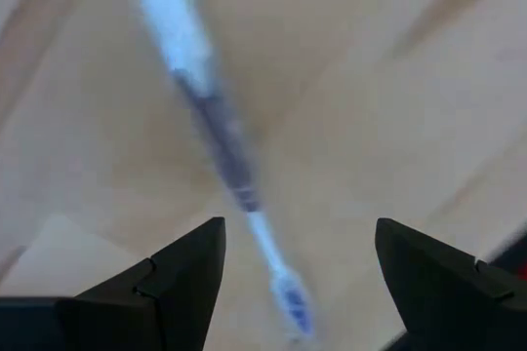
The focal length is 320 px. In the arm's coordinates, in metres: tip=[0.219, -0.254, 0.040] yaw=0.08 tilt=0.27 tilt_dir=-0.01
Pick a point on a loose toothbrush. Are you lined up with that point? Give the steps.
Loose toothbrush: pixel (229, 167)
Spot straight below the gripper: (268, 187)
Offset right in the image ≈ -0.018 m
Offset up in the image ≈ 0.012 m
Image right, in the arm's axes = (cos(yaw), sin(yaw)) = (cos(0.08), sin(0.08)) = (0.997, 0.080)
Image up, in the arm's axes = (-sin(yaw), cos(yaw)) = (-0.080, 0.997)
Move = offset right × image right + offset up × image up = -0.018 × (0.997, 0.080) + 0.012 × (-0.080, 0.997) = (-0.019, 0.011) m
Goal = tip + move = (0.219, -0.254) + (-0.019, 0.011) = (0.200, -0.243) m
Distance to move = √((-0.019)² + 0.011²) = 0.022 m
Lined up (within 0.02 m)? 0.022 ≥ 0.02, so no
